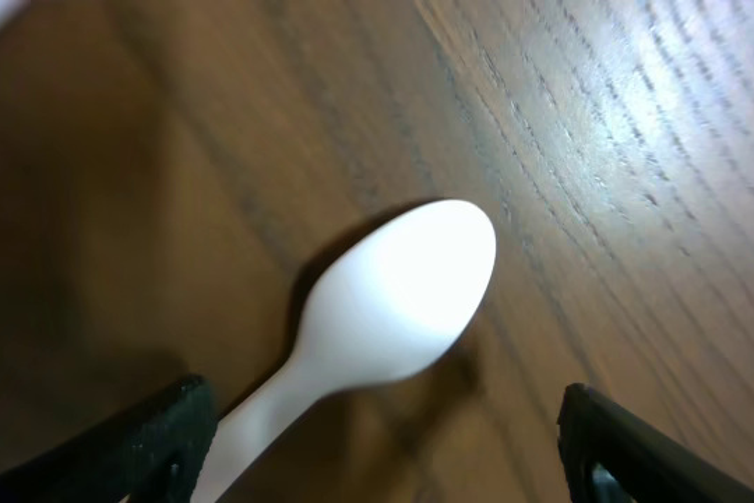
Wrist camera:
- what's the forward distance to the white plastic spoon @ 393,302 from the fingertips along the tool axis
- 1.8 cm
- If I want the fingers aimed exactly at the white plastic spoon @ 393,302, how do I shift them without going forward?
- right 0.2 cm; up 1.7 cm
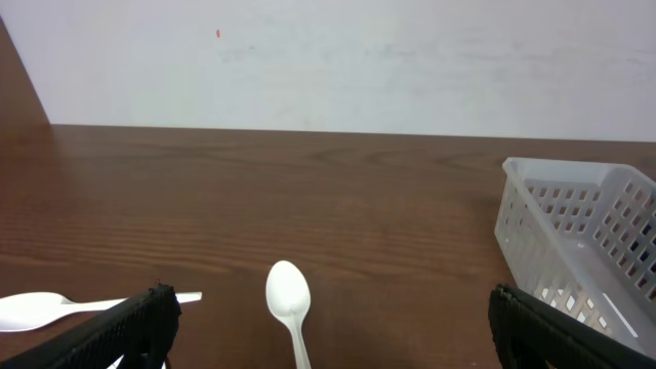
- what's the forward distance to the white spoon @ 288,291 from the fingertips along the tool axis
- 14.9 cm
- If I want the fingers aimed exactly at the handle @ 297,334, how do I shift them without going forward?
- left 2.6 cm; down 14.8 cm
